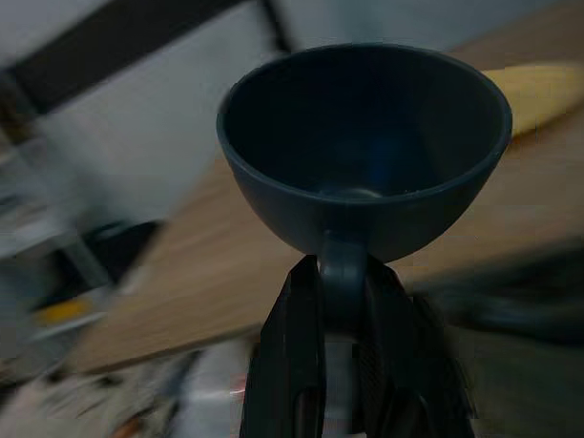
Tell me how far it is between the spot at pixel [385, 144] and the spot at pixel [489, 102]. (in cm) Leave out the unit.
5.4
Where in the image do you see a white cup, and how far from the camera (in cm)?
not found
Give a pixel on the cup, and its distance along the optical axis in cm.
[365, 154], 17.0 cm
